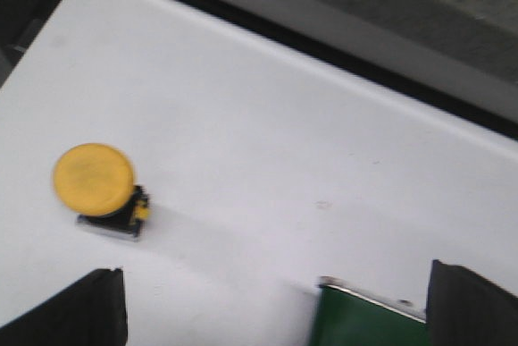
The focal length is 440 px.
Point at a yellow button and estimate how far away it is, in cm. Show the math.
Position in the image: (94, 176)
Edge pixels: (93, 143), (93, 215)
Span in the image = 215 - 143 = 72 px
Physical span ≈ 3.7 cm
Depth = focal length × physical span / span in the image = 440 × 3.7 / 72 = 22.6 cm
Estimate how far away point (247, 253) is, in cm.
28.6
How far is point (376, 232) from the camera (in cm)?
30.4
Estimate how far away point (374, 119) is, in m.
0.339
